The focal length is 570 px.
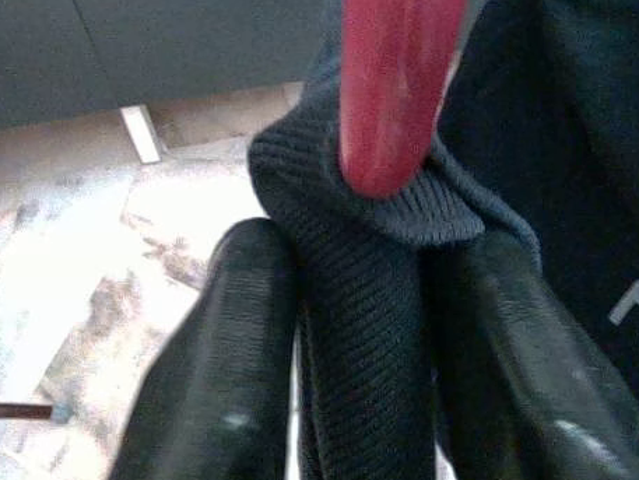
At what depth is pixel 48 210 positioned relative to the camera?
1.097 meters

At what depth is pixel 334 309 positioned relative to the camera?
7.8 cm

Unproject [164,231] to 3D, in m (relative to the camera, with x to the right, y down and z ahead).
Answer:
(-0.287, -0.016, 1.050)

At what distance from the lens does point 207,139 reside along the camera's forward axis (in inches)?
46.52

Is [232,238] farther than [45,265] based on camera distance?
No

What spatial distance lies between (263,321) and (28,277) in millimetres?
1071

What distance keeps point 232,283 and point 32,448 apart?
2.994 ft

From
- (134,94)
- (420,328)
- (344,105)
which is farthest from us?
(134,94)

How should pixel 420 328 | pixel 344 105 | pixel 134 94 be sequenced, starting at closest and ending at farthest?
1. pixel 344 105
2. pixel 420 328
3. pixel 134 94

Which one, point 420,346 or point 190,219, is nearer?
point 420,346

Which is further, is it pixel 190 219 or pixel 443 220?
pixel 190 219

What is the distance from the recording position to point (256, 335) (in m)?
0.065

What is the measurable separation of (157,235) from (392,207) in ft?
3.347

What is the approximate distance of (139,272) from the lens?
1.003 m

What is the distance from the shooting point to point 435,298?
84mm

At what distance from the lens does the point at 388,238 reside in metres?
0.075

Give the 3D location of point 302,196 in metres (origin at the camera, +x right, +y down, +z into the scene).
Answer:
(-0.002, -0.006, 0.078)

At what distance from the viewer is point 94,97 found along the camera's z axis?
0.907 m

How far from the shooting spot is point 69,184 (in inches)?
44.68

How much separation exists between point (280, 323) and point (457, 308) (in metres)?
0.025

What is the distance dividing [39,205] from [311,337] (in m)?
1.166

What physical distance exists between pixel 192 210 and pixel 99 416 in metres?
0.394

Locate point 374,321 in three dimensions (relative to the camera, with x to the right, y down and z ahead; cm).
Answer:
(0.7, 1.1, 7.8)
